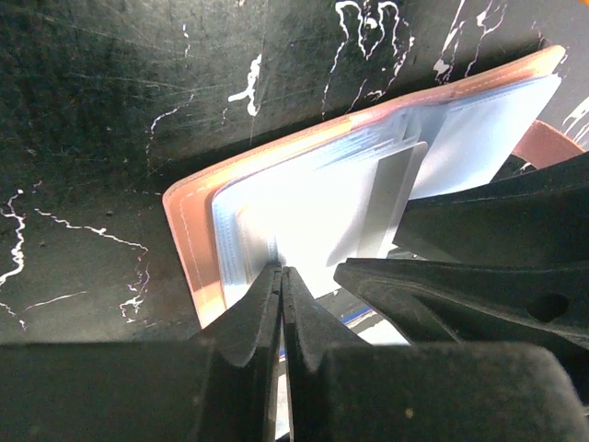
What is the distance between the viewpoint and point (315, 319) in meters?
0.09

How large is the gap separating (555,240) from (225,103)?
111 mm

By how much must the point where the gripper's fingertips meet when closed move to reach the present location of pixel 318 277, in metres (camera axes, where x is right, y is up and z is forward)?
(0.016, -0.005, 0.024)

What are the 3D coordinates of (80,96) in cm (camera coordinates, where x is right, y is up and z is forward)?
(-4.1, 2.4, 7.5)

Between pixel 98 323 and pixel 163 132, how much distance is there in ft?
0.27

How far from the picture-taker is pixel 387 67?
0.379 ft

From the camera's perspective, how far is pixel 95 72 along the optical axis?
7.3cm

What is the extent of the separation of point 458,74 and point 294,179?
71 millimetres

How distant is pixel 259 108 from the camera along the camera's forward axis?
101 mm

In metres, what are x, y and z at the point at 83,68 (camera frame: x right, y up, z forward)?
(-0.039, 0.028, 0.071)

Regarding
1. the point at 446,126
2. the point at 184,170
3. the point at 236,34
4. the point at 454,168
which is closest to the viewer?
the point at 236,34

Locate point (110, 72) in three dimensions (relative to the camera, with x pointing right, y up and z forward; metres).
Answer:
(-0.035, 0.028, 0.074)

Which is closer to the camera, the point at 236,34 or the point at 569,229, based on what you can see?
the point at 236,34

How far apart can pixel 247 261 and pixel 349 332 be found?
0.06 m

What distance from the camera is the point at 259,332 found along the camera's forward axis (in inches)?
3.25

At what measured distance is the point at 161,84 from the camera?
3.22 inches

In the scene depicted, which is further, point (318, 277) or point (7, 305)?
point (318, 277)

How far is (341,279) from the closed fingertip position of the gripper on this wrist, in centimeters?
2.7

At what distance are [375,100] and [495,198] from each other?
55 millimetres

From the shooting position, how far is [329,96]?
112 millimetres

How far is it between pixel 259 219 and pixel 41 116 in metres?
0.07

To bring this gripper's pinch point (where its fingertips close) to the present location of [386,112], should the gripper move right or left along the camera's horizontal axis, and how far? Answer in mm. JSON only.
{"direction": "right", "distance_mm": 34}

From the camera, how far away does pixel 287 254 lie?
0.479ft

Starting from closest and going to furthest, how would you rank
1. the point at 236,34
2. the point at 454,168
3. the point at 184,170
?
the point at 236,34 → the point at 184,170 → the point at 454,168

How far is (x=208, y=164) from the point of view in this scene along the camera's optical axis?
4.19 inches

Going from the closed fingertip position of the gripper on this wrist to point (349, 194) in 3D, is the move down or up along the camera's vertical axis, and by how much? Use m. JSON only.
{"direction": "up", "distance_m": 0.028}

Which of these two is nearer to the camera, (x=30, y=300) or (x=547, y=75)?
(x=30, y=300)
